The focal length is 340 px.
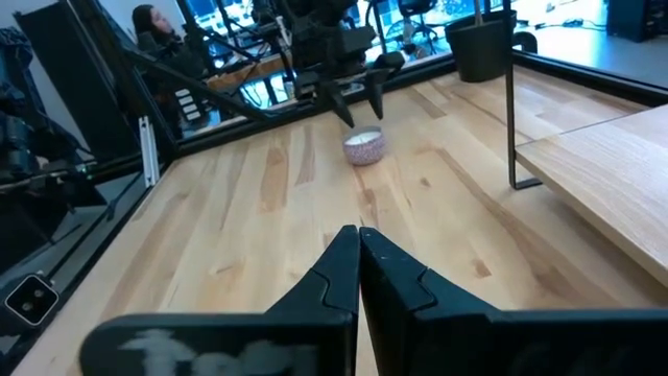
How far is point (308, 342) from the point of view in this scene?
1.31 inches

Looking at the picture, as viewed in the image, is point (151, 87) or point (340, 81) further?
point (151, 87)

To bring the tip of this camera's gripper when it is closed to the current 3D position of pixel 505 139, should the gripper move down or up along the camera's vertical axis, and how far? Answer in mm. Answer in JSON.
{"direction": "up", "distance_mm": 77}

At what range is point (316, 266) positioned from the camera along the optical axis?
76mm

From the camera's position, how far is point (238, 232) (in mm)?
422

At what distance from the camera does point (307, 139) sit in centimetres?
62.6

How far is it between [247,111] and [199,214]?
0.967 feet

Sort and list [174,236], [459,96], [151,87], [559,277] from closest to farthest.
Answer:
[559,277] < [174,236] < [459,96] < [151,87]

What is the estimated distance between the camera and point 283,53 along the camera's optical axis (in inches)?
64.30

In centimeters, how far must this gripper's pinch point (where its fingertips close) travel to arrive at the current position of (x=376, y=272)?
2.8

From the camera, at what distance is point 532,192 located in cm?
32.9

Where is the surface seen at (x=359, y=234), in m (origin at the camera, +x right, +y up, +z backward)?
(0.008, -0.014, -0.098)

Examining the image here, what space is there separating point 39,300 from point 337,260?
0.451 metres

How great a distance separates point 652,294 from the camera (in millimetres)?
216

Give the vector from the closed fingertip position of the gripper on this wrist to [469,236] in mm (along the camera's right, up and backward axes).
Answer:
(113, -28, -196)

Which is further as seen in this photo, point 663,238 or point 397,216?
point 397,216

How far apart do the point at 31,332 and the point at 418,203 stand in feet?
1.432

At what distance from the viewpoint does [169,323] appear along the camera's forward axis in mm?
34

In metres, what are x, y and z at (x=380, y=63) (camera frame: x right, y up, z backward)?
(0.078, 0.199, -0.551)

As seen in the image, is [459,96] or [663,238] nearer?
[663,238]

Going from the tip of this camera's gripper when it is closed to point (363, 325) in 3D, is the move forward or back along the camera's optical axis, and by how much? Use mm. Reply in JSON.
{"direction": "forward", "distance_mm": 149}

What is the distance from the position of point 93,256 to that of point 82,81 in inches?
132.83

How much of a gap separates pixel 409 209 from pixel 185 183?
433 mm

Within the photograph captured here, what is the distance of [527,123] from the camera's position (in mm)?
443

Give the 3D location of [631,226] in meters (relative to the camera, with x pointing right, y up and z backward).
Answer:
(0.189, -0.026, -0.211)

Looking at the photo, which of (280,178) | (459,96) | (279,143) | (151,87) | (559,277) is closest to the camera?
(559,277)

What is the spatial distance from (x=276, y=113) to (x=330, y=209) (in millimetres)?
388
